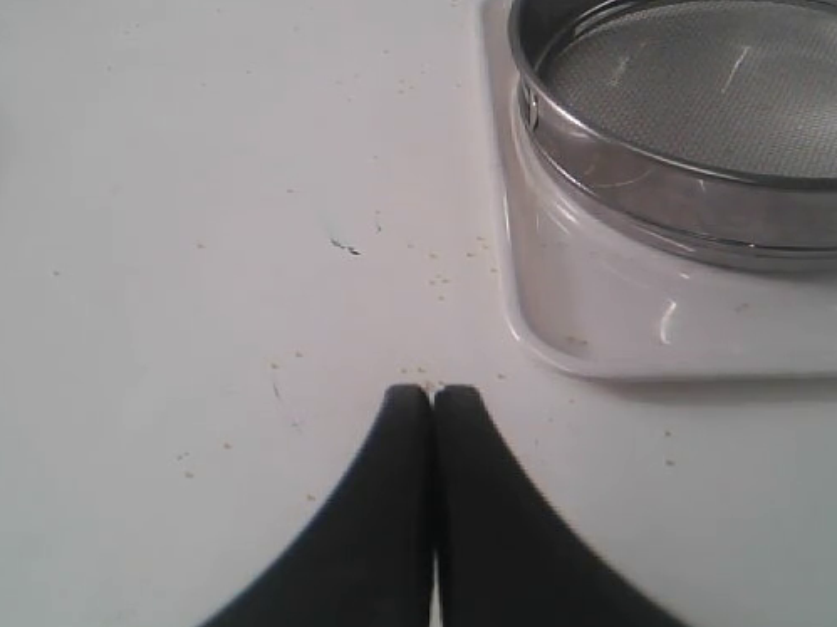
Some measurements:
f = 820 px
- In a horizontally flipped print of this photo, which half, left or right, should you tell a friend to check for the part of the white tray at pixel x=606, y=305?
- Left
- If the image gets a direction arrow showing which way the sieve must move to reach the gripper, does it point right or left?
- Left
